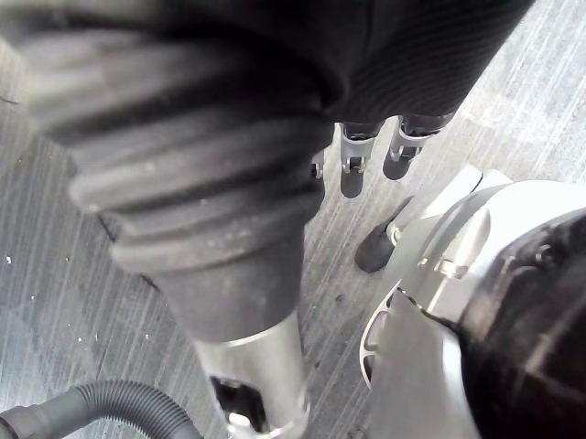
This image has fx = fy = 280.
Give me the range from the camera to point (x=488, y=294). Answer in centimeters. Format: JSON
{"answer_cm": 11.1}
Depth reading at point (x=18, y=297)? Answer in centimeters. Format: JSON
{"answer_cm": 76.8}
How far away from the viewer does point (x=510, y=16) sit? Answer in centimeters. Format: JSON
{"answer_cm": 6.4}
